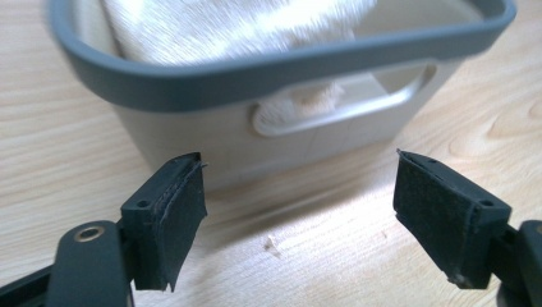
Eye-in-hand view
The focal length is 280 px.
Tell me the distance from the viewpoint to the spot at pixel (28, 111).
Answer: Approx. 17.0 cm
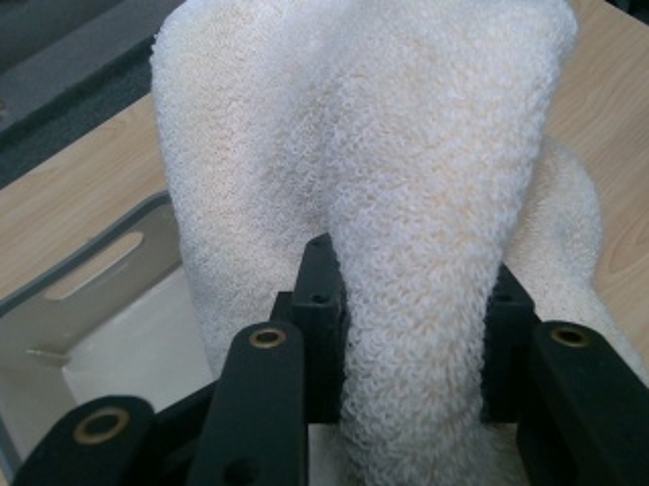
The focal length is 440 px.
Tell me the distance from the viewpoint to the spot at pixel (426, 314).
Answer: Approx. 7.2 cm
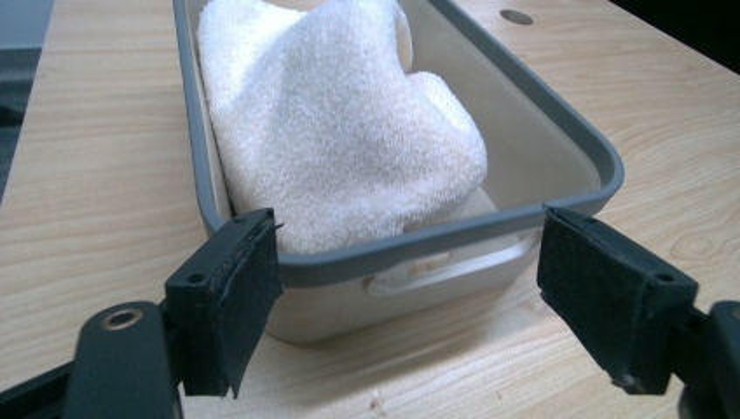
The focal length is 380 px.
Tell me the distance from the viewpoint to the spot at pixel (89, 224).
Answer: Approx. 22.0 cm
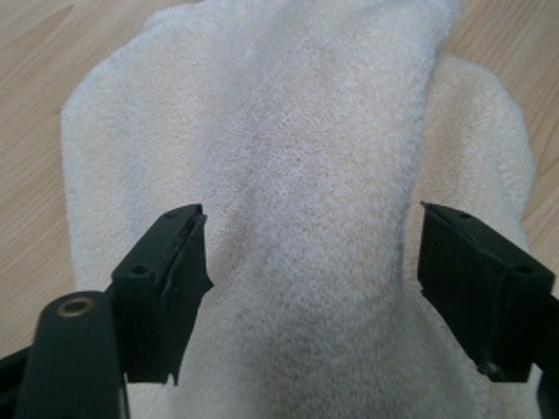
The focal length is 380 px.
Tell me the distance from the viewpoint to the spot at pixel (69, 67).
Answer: Approx. 21.5 cm
